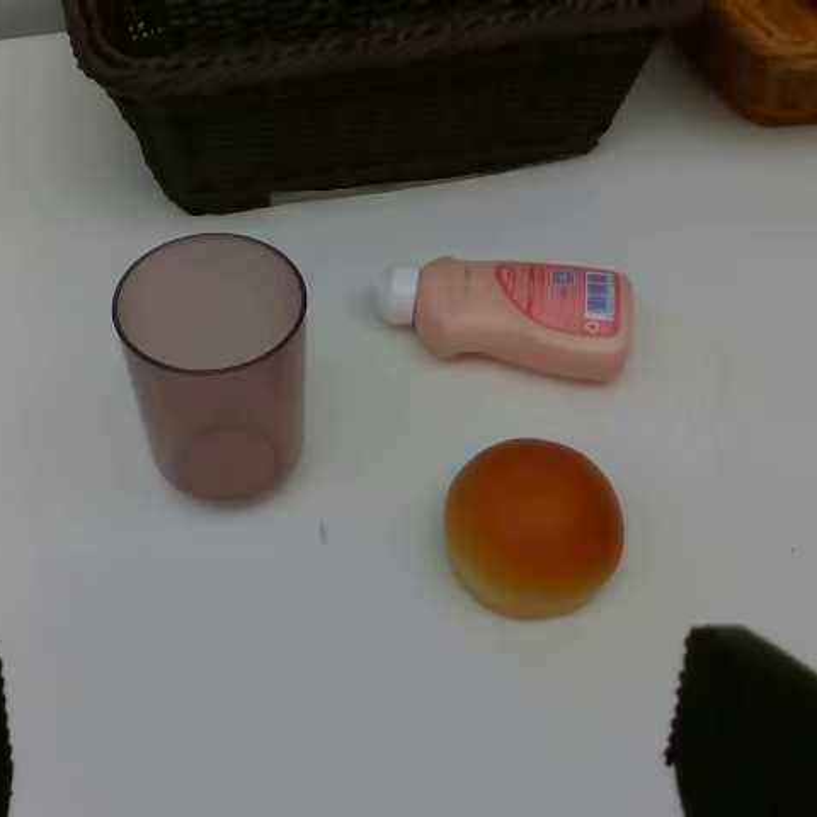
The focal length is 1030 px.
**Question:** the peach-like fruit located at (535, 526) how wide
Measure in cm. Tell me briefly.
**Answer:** Around 6.6cm, I'd say.

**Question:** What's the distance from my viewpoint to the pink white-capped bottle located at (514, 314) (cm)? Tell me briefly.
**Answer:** It's roughly 45.1cm from the lens.

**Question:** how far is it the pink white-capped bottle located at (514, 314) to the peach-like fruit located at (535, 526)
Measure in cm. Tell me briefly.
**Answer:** ~11.4cm

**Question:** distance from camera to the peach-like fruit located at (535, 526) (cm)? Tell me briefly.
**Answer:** It's about 37.5cm away.

